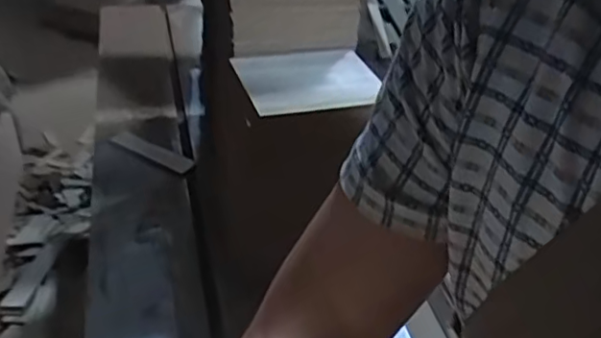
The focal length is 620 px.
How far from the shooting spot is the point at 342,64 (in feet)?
2.464

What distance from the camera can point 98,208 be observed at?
0.886 meters

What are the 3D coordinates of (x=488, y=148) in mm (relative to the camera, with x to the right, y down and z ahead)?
(85, -9, 278)

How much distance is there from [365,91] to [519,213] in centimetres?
45.5

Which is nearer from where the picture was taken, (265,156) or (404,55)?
(404,55)

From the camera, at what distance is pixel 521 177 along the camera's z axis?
0.257 m

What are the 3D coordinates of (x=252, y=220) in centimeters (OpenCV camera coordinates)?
(-5.1, 5.5, 66.5)

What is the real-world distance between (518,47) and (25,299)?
0.866 metres

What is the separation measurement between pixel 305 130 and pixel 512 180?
1.333 feet

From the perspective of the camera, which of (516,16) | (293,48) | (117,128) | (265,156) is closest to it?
(516,16)

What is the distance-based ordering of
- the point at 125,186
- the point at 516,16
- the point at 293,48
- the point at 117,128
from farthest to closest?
the point at 117,128 > the point at 125,186 > the point at 293,48 > the point at 516,16

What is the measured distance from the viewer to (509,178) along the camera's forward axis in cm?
26.3

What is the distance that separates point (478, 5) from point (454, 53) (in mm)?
23

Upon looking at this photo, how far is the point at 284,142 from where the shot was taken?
25.46 inches

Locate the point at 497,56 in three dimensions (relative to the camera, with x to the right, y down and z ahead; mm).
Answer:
(84, -48, 263)

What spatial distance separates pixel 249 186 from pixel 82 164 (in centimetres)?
163.0

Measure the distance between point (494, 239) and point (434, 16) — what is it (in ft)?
0.360

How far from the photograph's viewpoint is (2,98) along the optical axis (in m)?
2.645

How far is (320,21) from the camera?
769 millimetres

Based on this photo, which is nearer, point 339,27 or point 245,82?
point 245,82

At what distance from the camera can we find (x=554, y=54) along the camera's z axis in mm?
242

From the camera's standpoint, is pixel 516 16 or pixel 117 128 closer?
pixel 516 16

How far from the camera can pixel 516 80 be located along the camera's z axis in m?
0.260
